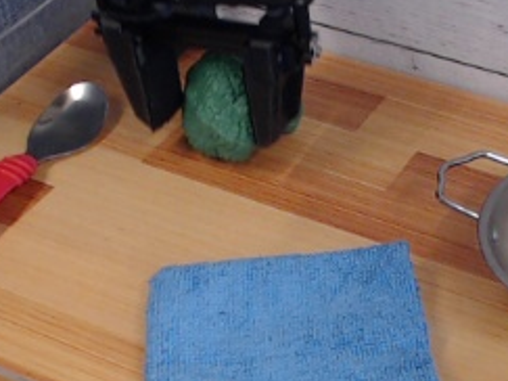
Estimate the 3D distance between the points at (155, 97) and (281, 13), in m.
0.075
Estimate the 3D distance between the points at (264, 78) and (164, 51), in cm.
6.5
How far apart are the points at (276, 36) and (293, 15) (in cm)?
1.1
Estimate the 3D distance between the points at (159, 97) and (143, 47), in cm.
2.6
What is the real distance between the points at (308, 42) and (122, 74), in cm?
8.7
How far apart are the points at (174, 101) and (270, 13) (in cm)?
7.8
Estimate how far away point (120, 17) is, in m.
0.515
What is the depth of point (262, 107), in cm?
51.0
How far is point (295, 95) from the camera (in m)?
0.529
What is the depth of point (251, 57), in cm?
49.5
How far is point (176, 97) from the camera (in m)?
0.557
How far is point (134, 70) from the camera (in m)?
0.525
